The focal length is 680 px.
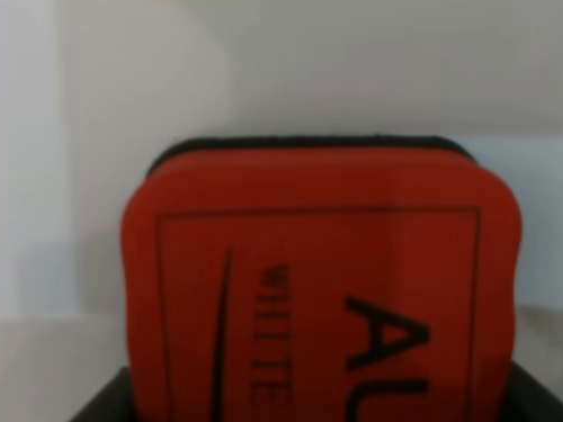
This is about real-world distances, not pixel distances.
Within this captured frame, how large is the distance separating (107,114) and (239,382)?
0.052 m

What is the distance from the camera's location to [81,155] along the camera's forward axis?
0.386 feet

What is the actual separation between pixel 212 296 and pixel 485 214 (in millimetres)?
37

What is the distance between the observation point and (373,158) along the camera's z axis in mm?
89

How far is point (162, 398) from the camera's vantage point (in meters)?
0.092

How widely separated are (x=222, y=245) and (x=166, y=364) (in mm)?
18

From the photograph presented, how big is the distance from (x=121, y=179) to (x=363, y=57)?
4.6cm

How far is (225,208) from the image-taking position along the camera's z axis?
8.7 centimetres

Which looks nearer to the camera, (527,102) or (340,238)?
(340,238)

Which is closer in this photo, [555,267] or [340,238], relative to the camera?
[340,238]

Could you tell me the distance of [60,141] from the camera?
0.384 ft

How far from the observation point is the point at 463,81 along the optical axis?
0.379 ft

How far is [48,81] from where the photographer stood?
11.4 cm

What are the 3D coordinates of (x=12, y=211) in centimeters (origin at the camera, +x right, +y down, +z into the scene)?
(-4.7, 0.0, 12.0)

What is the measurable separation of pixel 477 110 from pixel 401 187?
0.123 ft

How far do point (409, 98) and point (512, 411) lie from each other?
0.175 ft

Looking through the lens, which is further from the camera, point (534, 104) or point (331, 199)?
point (534, 104)

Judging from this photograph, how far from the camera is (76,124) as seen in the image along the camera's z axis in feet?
0.381

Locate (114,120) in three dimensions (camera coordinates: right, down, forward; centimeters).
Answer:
(-2.8, -1.5, 11.6)

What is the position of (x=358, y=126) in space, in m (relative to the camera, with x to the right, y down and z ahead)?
(0.013, -0.015, 0.117)

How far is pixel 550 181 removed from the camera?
0.120 metres
